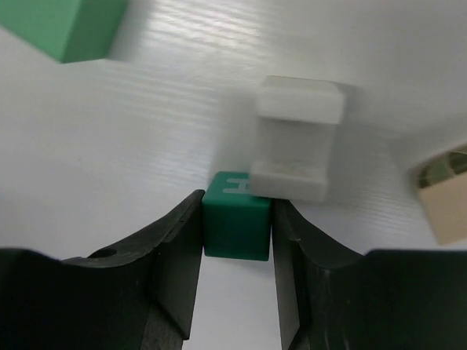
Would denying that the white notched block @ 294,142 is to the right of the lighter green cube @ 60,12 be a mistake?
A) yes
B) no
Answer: A
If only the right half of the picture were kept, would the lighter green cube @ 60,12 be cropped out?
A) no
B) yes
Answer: B
